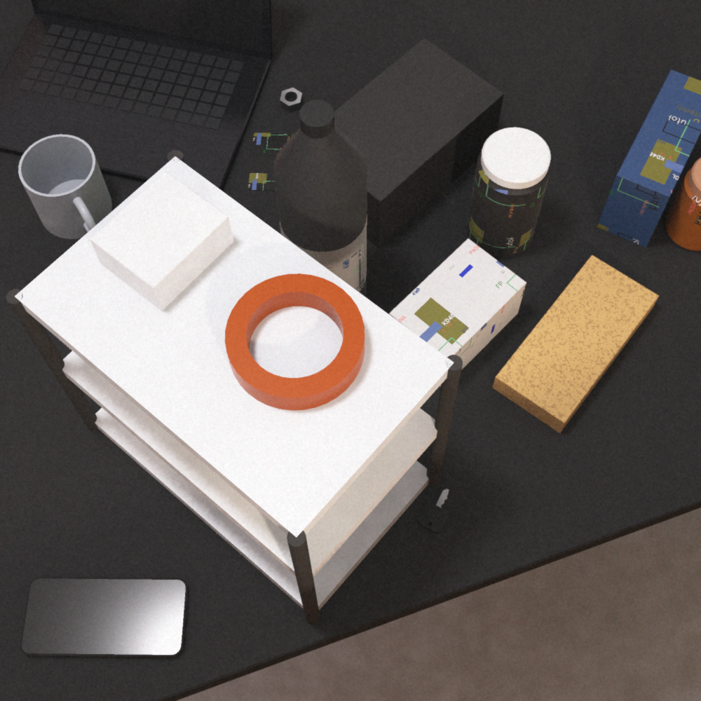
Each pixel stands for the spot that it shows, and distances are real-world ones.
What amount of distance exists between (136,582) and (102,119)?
582 millimetres

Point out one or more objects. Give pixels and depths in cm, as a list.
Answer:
- bottle (324, 194): 92.8 cm
- nut (291, 95): 128.3 cm

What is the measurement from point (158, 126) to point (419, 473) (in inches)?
21.55

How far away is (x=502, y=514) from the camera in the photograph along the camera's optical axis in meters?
1.04

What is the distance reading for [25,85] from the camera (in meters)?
1.29

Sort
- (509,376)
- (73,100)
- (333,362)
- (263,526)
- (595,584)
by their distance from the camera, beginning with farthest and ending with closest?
(595,584), (73,100), (509,376), (263,526), (333,362)

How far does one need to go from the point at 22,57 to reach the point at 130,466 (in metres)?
0.58

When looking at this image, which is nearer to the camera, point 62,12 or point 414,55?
point 414,55

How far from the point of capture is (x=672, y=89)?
3.799ft

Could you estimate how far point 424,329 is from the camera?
106.1cm

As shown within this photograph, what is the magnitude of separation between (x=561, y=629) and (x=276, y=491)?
118.7cm

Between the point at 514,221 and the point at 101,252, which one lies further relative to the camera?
the point at 514,221

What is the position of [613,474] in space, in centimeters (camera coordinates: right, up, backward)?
(27.3, -12.9, -106.2)

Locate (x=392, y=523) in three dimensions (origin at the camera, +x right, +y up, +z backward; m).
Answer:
(0.043, -0.175, -1.035)

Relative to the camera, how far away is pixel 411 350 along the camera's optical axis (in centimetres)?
81.7

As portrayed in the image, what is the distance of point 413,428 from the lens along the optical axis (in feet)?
3.04

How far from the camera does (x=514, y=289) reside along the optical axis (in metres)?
1.08

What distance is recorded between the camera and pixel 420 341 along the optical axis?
2.691 feet
